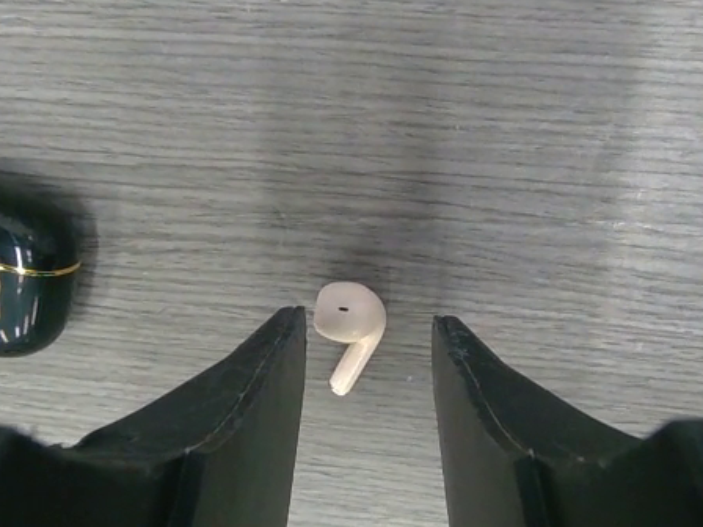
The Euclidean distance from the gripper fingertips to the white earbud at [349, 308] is 0.7 cm.
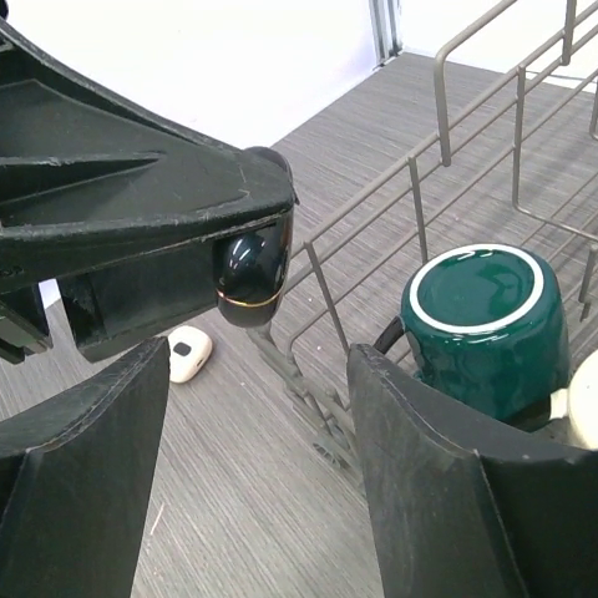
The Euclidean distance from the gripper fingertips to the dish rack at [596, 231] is 38.4 cm.
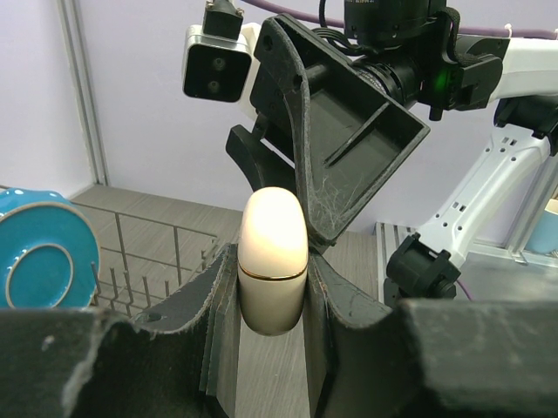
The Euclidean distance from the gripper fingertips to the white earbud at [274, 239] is 4.8 cm.
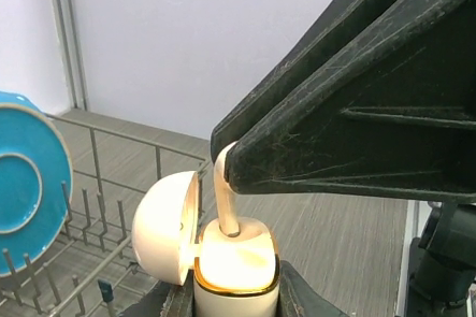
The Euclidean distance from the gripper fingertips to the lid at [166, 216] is 5.6 cm.
